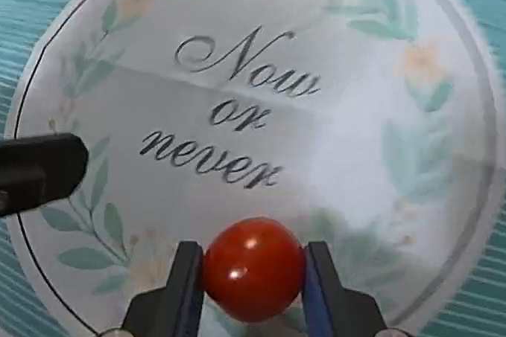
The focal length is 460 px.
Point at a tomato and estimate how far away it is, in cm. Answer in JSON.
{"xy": [255, 260], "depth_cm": 10.6}
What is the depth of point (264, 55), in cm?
17.1
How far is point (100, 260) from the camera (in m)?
0.15
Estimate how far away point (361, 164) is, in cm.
14.9
